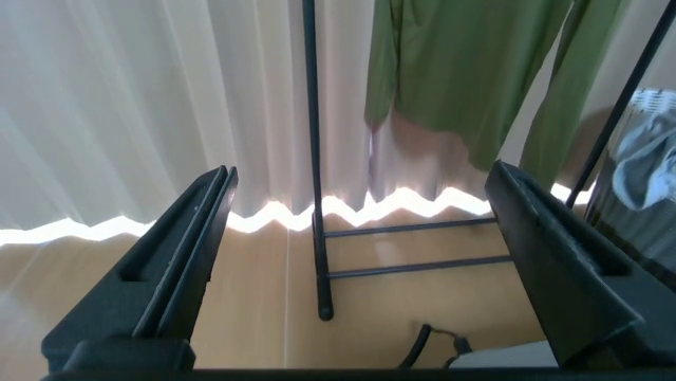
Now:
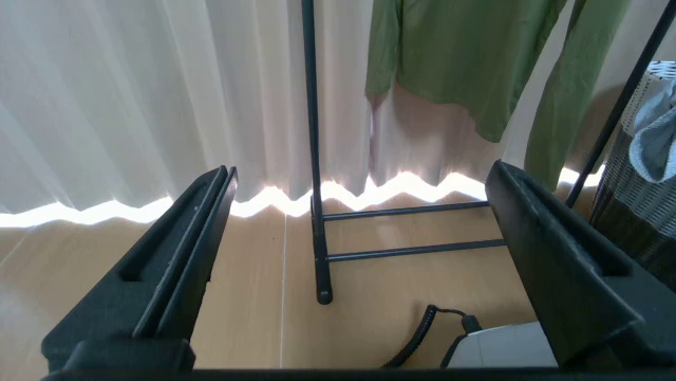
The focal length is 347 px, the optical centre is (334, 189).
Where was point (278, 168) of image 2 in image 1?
[281, 183]
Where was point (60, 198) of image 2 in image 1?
[70, 213]
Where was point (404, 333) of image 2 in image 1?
[401, 349]
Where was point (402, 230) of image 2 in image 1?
[400, 246]
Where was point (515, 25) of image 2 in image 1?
[505, 68]
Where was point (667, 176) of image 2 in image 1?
[646, 205]
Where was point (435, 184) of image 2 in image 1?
[432, 199]
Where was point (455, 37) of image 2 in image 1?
[450, 73]
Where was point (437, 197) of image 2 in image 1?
[434, 212]
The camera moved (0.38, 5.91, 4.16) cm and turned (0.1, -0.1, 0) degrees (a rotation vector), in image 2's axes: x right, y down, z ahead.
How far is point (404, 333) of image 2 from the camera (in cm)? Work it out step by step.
Same point in image 1: (401, 349)
Lens distortion: small
With the camera's turn undone = (401, 349) rotated by (-0.1, 0.1, 0) degrees = (402, 350)
Parallax in y = 350 - 333 = 17 px
Pixels from centre = 350 - 189 = 161 px
Depth = (focal length * move down - pixels from centre * move ahead) / parallax = (347 * 5.91 - 161 * 4.16) / 17 = (2050.77 - 669.76) / 17 = 1381.01 / 17 = 81.2 cm
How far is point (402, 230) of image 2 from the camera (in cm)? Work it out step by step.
Same point in image 1: (400, 246)
Lens distortion: small
With the camera's turn undone = (400, 246) rotated by (-0.1, 0.1, 0) degrees = (401, 247)
Parallax in y = 247 - 230 = 17 px
Pixels from centre = 247 - 189 = 58 px
Depth = (focal length * move down - pixels from centre * move ahead) / parallax = (347 * 5.91 - 58 * 4.16) / 17 = (2050.77 - 241.28) / 17 = 1809.49 / 17 = 106.4 cm
